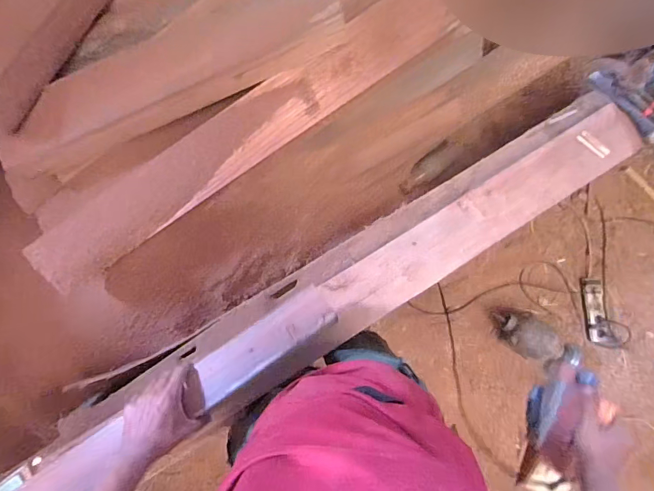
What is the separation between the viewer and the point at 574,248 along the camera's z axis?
1752 millimetres

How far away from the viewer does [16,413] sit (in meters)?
1.460

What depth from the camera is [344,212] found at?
106.0 cm

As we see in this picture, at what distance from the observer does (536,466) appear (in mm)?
705

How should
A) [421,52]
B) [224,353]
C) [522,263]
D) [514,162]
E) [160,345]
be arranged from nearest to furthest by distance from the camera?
[224,353]
[421,52]
[514,162]
[160,345]
[522,263]

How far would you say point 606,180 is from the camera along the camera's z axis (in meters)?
1.805

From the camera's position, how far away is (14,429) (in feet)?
4.790

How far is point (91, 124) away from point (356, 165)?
0.571 m

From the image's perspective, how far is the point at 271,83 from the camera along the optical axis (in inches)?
28.94

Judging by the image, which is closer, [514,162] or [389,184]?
[514,162]

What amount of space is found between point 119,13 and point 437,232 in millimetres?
829

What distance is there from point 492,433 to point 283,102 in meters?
1.630

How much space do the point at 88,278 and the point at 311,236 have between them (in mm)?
509

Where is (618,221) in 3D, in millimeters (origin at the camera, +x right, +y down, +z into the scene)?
(1342, -111, 1813)

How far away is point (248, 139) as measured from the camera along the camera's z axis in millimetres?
766

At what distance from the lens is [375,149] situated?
0.980 meters

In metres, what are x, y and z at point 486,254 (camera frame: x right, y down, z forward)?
(0.676, 0.039, 1.671)

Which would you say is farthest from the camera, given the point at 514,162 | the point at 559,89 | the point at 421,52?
the point at 559,89

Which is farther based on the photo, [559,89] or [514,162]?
[559,89]

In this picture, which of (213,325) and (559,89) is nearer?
(213,325)

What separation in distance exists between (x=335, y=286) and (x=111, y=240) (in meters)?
0.468

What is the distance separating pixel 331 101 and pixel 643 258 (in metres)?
1.823

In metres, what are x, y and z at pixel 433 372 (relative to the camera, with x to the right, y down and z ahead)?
(0.441, 0.528, 1.636)
